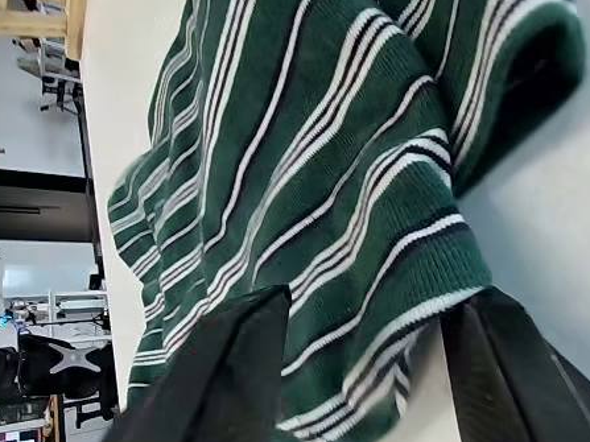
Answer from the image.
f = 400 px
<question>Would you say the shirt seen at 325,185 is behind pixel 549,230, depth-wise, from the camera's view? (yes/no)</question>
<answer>yes</answer>
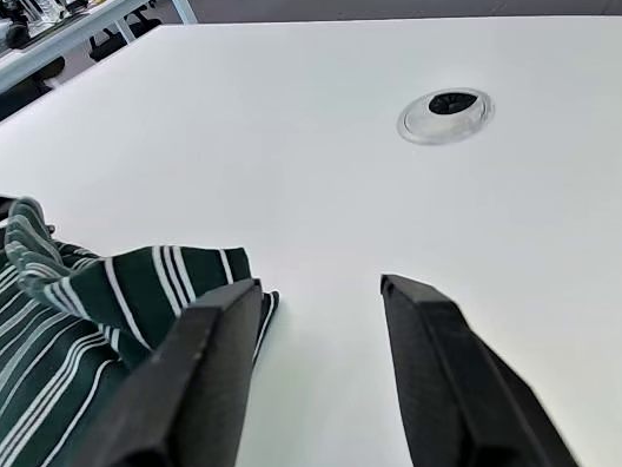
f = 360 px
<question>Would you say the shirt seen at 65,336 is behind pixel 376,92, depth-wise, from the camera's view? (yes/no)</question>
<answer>no</answer>
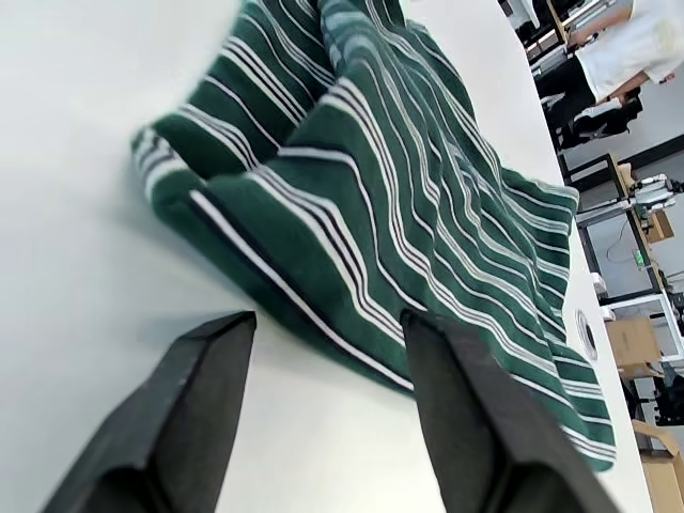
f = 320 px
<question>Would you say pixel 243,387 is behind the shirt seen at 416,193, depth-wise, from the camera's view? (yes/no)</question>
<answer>no</answer>
